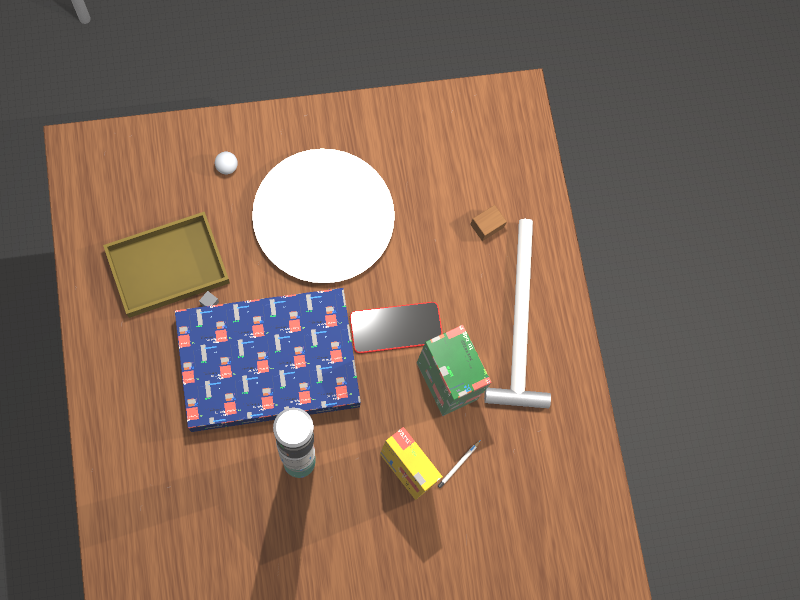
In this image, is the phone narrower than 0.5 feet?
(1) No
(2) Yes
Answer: (2)
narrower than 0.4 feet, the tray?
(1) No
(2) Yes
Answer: (1)
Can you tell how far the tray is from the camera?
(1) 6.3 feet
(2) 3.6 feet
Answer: (1)
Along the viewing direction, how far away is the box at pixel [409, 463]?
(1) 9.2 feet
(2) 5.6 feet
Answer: (2)
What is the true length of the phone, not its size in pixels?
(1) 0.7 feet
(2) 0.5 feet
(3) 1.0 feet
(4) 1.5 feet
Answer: (2)
